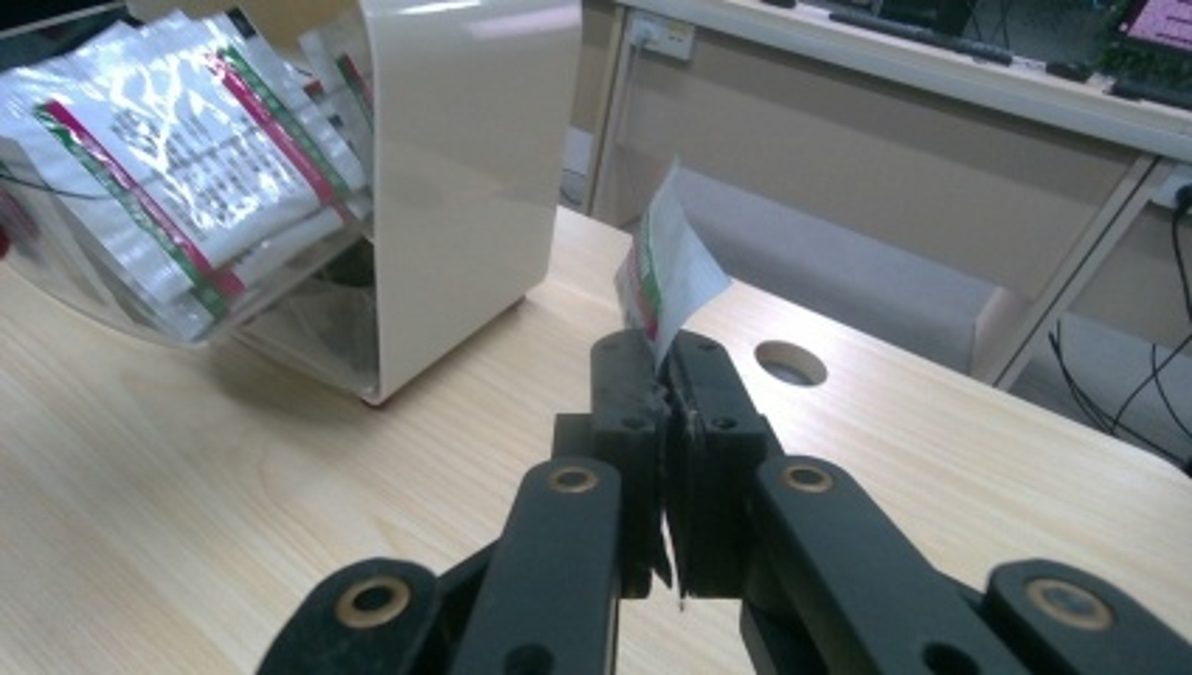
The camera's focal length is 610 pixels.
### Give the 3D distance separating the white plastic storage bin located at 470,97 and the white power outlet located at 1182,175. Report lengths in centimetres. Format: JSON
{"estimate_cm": 148.0}

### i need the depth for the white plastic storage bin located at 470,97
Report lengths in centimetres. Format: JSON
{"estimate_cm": 25.2}

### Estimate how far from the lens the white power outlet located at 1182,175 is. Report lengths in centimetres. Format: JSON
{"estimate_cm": 114.9}

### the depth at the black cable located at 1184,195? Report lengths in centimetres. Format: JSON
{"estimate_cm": 118.1}

